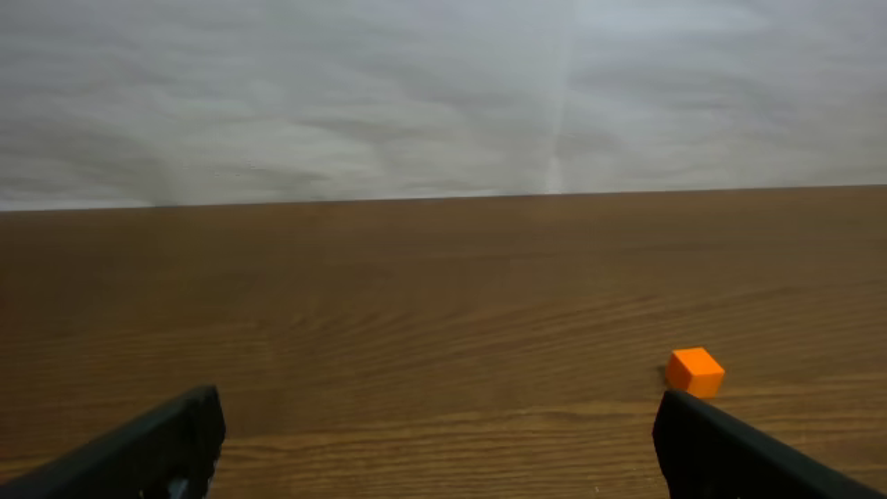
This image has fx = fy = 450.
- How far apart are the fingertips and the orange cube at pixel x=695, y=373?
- 11.6 inches
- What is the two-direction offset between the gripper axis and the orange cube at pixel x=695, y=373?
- right: 6.9 inches and down: 5.8 inches
